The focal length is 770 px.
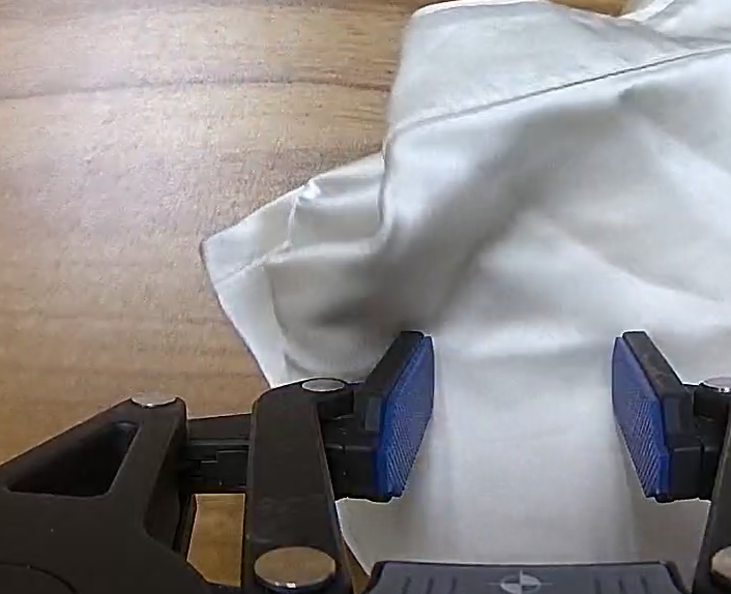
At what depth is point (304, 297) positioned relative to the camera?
16.1cm

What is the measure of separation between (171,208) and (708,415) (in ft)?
0.47

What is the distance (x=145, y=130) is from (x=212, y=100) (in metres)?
0.02

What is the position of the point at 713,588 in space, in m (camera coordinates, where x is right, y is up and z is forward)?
(0.030, -0.027, 0.062)

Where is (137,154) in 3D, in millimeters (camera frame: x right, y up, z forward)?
(-61, 36, 200)

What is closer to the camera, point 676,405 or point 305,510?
point 305,510

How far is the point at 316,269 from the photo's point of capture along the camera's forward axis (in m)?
0.16

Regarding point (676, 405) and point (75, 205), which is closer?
point (676, 405)

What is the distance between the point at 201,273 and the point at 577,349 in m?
0.10

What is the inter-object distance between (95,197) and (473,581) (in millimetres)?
162

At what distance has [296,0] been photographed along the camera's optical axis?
21.1 centimetres

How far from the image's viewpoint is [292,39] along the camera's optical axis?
21.0 cm

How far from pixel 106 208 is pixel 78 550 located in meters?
0.14

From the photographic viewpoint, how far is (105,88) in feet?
0.66

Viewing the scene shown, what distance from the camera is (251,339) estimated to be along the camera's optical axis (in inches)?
7.04

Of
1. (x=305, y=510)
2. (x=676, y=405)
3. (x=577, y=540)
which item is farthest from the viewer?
(x=577, y=540)

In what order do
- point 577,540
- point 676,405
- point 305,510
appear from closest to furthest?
point 305,510, point 676,405, point 577,540

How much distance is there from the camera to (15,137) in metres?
0.20

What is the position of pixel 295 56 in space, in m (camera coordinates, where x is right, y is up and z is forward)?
(-0.020, 0.065, 0.209)

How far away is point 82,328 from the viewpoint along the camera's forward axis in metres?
0.19

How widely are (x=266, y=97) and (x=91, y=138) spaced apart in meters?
0.05

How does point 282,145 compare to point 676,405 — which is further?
point 282,145

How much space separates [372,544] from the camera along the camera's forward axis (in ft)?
0.54
